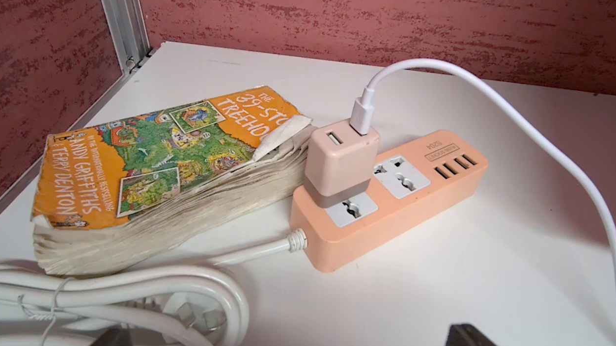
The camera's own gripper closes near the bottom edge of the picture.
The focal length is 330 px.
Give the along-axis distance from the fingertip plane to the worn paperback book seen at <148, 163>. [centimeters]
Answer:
15.4 cm
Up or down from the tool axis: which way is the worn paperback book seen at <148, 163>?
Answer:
Down
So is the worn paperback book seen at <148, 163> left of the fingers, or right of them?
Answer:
Left
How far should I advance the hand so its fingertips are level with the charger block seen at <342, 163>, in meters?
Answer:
0.111 m
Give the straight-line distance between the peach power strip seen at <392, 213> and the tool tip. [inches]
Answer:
5.7 in
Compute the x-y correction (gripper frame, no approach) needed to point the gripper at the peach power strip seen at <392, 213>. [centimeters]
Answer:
Right by 6.9 cm, down by 4.6 cm
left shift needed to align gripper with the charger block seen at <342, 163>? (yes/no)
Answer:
No
